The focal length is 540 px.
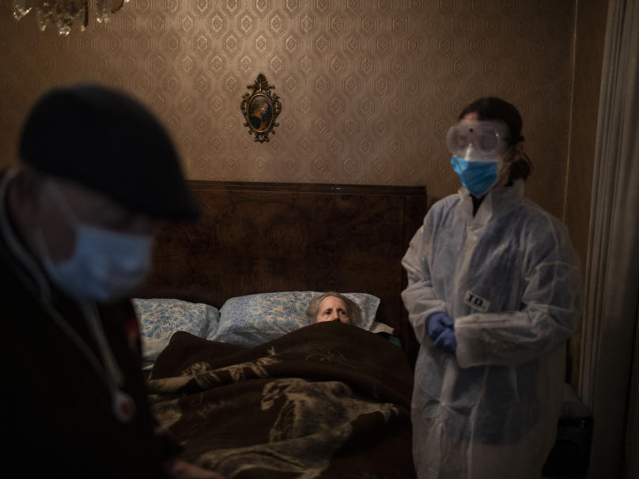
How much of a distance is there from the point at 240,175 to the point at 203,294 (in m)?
0.72

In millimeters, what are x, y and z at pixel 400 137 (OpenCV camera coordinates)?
(444, -561, 2976)

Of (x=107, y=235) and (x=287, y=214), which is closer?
(x=107, y=235)

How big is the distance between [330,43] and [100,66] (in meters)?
1.32

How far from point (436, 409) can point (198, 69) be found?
228cm

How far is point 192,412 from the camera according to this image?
1914mm

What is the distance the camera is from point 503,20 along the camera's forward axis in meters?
2.80

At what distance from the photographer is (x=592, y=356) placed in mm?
2025

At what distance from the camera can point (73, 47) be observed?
3059 mm

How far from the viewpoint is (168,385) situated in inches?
80.4

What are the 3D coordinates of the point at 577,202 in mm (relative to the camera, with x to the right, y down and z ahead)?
(1268, -181, 2673)

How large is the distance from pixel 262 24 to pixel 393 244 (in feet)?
4.57

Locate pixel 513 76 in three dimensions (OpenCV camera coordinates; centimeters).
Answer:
(101, -85, 283)

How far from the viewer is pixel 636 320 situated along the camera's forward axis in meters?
1.81

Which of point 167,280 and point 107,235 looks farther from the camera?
point 167,280

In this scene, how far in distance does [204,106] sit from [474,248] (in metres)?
2.06

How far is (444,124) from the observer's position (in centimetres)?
293

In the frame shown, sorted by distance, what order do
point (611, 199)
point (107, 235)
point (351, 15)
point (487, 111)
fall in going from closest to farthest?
point (107, 235) → point (487, 111) → point (611, 199) → point (351, 15)

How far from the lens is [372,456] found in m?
1.68

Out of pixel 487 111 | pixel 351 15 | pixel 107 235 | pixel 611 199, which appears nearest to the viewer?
pixel 107 235

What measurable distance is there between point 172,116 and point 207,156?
300mm

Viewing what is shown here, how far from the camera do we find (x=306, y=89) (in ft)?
9.79
